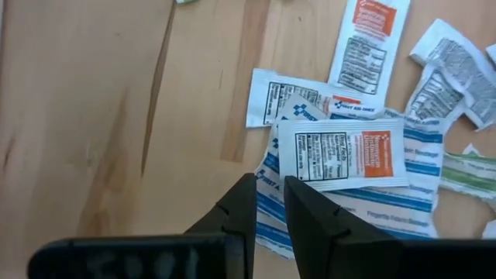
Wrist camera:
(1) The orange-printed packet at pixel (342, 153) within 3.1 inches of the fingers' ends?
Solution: yes
